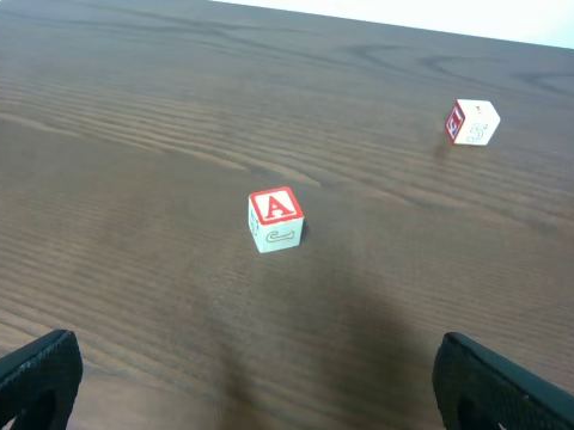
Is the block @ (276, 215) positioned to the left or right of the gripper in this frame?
right
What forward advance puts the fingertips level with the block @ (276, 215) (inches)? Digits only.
6.1
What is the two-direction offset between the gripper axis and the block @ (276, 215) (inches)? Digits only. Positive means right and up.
(0.6, -1.5)
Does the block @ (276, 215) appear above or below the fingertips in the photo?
above
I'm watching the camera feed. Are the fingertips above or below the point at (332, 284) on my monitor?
below
